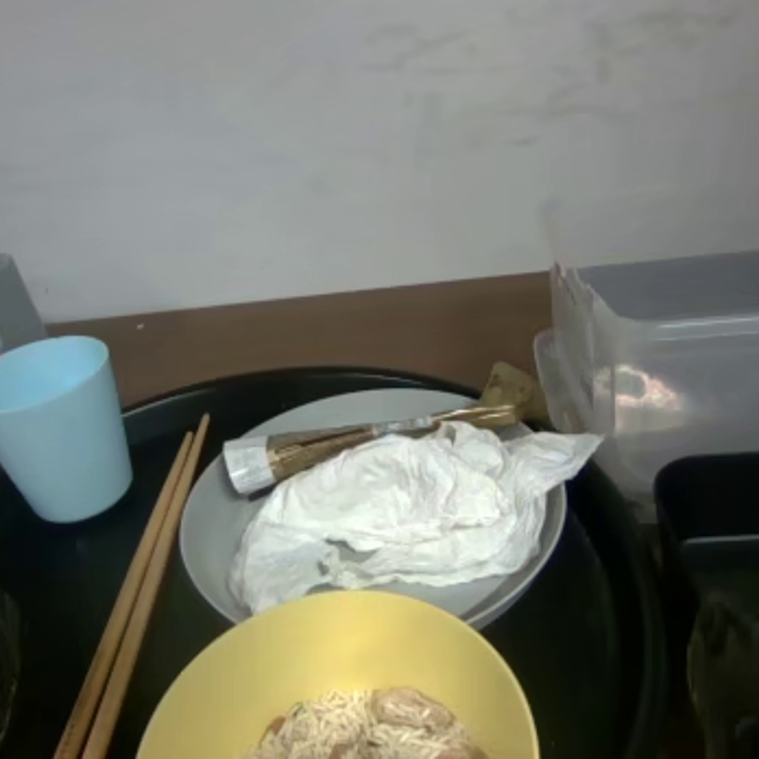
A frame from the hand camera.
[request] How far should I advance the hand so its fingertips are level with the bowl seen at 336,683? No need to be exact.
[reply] 103mm
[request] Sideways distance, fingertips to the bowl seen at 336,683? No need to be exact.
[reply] 5mm left
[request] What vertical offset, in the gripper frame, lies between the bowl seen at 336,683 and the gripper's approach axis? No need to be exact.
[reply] 130mm down
